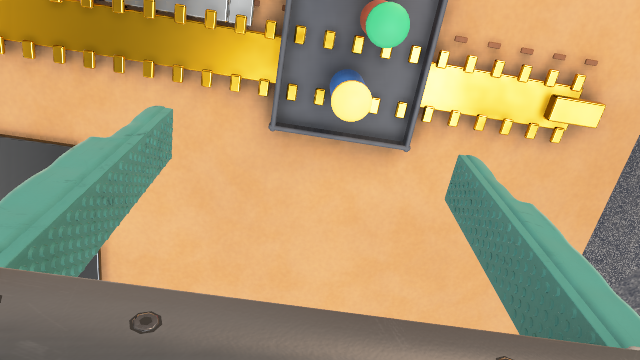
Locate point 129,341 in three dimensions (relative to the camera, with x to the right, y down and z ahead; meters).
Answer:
(-0.028, 0.023, 0.066)

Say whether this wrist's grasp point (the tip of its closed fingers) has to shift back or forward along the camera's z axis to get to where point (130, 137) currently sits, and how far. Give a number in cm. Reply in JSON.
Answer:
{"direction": "back", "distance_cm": 4.7}

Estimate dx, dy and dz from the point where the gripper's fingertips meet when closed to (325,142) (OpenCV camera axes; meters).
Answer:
(0.008, -0.026, 0.246)

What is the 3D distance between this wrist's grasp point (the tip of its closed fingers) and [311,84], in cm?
22.7

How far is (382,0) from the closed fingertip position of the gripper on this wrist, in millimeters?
225

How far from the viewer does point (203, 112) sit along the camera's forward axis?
1.440ft

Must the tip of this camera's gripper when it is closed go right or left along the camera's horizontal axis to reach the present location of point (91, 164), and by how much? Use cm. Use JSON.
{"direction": "left", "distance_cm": 6.6}

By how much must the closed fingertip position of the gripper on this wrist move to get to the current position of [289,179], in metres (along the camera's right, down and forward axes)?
(-0.029, 0.011, 0.262)

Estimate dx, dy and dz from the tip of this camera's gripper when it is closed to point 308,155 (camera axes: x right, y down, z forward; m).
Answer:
(-0.009, -0.014, 0.251)

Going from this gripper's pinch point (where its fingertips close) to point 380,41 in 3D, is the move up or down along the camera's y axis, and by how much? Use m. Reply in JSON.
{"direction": "up", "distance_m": 0.096}

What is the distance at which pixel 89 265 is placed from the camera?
0.500 m

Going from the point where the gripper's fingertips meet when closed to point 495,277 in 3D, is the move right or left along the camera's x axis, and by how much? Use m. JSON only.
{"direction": "right", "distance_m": 0.062}

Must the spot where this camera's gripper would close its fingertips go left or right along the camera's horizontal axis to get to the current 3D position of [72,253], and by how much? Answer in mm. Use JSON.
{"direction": "left", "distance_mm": 63}

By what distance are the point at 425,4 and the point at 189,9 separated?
0.205m

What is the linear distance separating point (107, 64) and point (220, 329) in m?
0.413

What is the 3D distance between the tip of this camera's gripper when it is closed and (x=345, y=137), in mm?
226

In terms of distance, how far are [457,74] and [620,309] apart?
0.337 m

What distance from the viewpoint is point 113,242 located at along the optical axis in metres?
0.498

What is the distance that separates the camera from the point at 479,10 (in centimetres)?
40.5

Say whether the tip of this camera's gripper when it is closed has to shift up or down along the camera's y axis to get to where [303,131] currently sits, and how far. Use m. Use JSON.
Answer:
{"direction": "up", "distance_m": 0.035}
